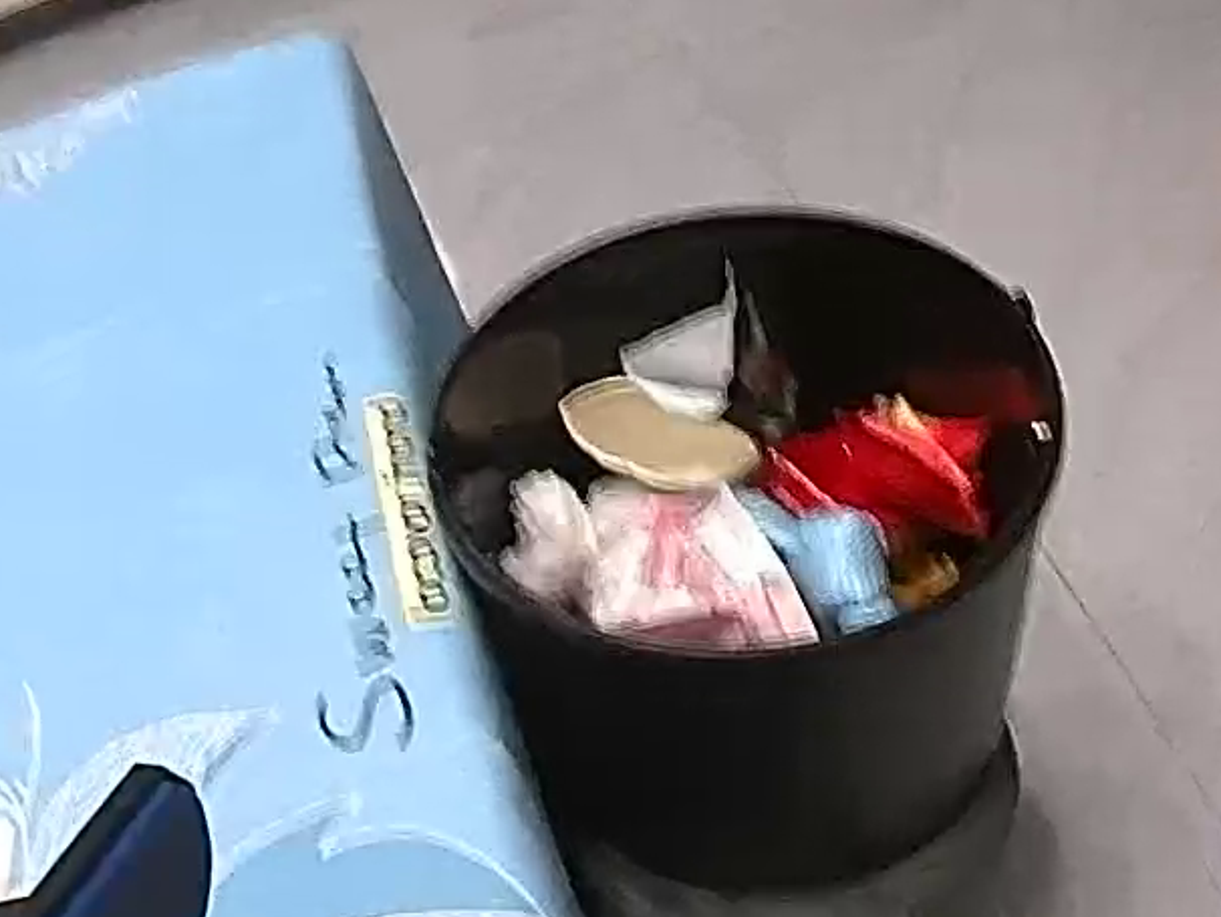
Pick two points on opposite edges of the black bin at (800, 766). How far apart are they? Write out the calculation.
Physical span: about 26.6 cm
Opposite edges: (657, 873), (795, 212)
Span in the image = sqrt((795 - 657)^2 + (873 - 212)^2) = 675 px
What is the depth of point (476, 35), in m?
1.59
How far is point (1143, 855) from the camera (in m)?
0.71
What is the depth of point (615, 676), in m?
0.36
